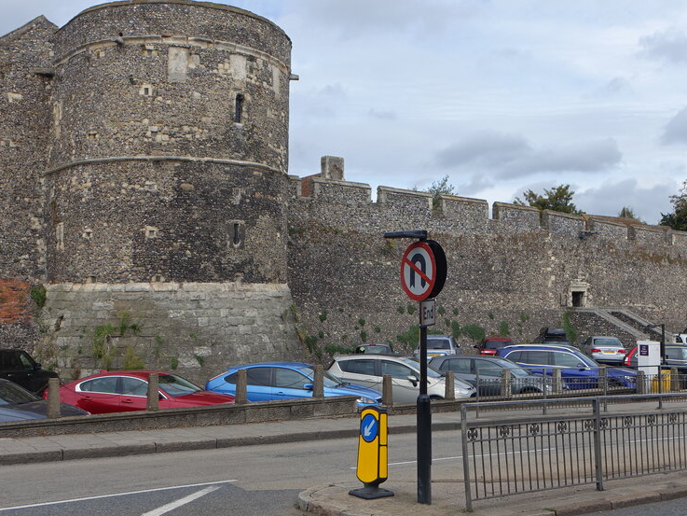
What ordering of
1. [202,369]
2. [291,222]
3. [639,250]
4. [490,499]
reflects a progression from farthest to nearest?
[639,250] → [291,222] → [202,369] → [490,499]

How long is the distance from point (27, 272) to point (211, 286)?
6491 millimetres

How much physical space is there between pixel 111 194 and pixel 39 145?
15.4 feet

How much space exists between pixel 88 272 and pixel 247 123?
20.0ft

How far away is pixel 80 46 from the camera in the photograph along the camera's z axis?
1005 inches

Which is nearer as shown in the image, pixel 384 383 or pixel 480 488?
pixel 480 488

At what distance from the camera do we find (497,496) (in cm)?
889

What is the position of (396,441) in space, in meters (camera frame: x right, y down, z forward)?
(0.94, 3.23, 15.41)

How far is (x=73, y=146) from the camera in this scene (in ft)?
84.0

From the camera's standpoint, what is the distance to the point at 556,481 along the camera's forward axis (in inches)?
371

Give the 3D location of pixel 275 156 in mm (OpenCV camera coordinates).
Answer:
(-2026, -3038, 26444)

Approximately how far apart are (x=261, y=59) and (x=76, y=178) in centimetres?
627

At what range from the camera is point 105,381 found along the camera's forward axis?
1760cm

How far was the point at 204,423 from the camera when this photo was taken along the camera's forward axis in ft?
55.7

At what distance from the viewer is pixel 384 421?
358 inches

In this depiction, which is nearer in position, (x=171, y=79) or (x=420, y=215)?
(x=171, y=79)

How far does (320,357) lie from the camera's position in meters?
31.4

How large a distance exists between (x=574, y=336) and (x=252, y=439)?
28.5 m

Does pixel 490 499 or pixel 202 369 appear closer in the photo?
pixel 490 499

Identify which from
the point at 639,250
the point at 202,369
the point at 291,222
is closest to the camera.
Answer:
the point at 202,369

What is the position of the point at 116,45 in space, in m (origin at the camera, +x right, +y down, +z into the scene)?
(-6.27, -5.90, 24.76)

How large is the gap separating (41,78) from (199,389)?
45.6ft

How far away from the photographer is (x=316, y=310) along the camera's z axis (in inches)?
1282
